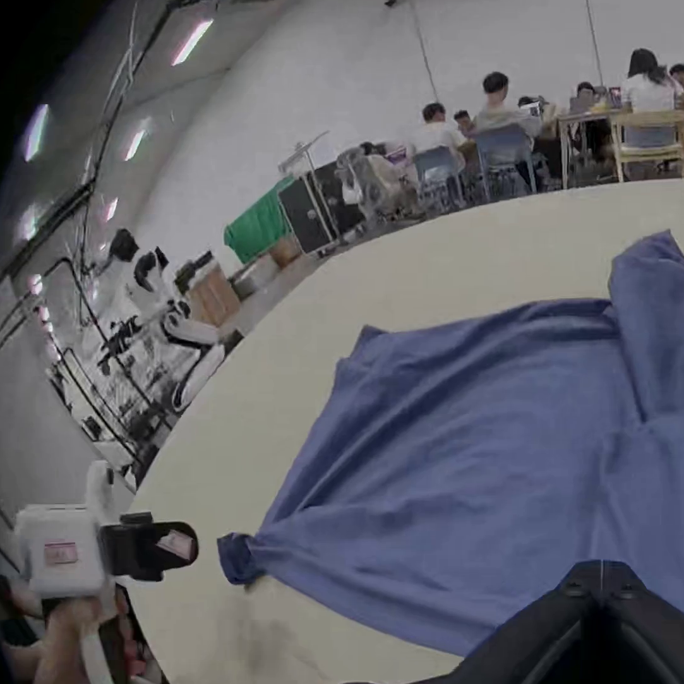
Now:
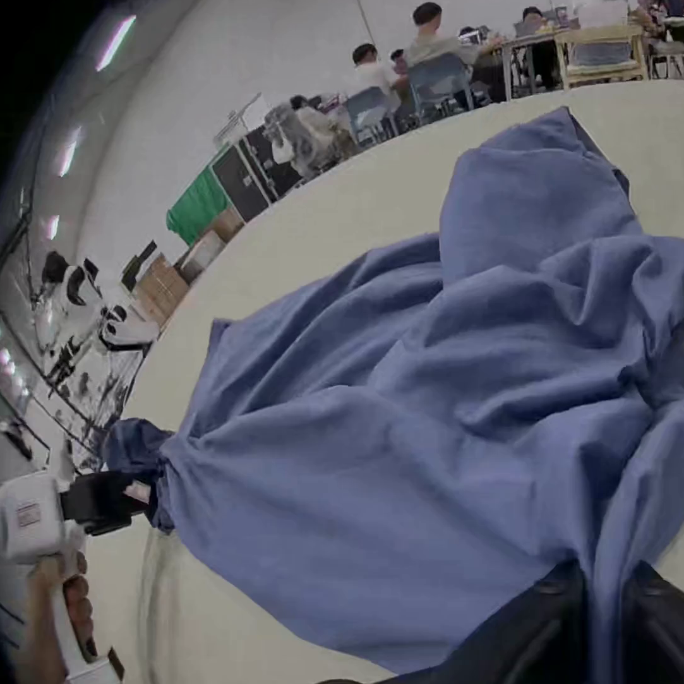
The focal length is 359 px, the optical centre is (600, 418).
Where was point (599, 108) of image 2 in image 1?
[659, 204]
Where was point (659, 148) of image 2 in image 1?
out of view
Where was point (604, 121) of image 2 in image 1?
[671, 223]
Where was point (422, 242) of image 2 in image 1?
[562, 304]
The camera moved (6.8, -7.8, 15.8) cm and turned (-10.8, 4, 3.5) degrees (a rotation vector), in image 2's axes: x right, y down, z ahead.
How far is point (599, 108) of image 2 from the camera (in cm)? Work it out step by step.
In image 1: (659, 204)
Lens distortion: too large to triangulate
Depth by eye ≈ 47.6 cm
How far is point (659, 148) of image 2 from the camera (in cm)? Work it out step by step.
In image 1: out of view, so can't triangulate
Depth by eye ≈ 32.6 cm
